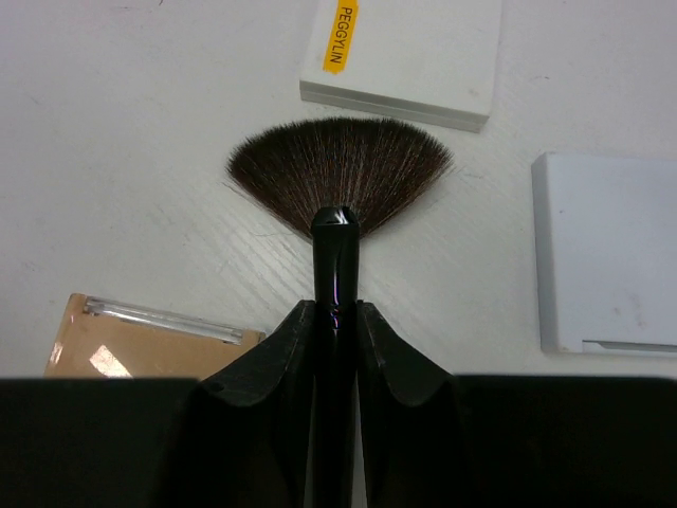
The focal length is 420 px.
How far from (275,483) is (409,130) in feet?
0.42

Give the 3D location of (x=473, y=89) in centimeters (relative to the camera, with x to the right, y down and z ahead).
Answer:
(5.4, -6.4, 16.2)

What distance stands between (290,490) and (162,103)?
0.15 metres

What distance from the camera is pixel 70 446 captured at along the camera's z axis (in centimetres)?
3.1

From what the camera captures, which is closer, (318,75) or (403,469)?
(403,469)

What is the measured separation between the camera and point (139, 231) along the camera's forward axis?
156 millimetres

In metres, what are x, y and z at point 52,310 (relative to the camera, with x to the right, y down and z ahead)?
(-0.101, 0.021, 0.148)

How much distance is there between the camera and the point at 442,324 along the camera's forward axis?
152 mm

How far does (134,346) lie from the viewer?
0.450ft

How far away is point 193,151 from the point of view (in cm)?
16.4

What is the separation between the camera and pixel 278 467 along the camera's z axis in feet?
0.20

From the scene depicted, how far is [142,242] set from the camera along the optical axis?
15.5 centimetres

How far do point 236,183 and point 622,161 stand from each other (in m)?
0.15

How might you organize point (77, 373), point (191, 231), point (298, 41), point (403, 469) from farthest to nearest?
point (298, 41)
point (191, 231)
point (77, 373)
point (403, 469)

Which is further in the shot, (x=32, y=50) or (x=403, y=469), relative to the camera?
(x=32, y=50)

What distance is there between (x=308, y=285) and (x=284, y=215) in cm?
2.7

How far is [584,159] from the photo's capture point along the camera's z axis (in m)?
0.16
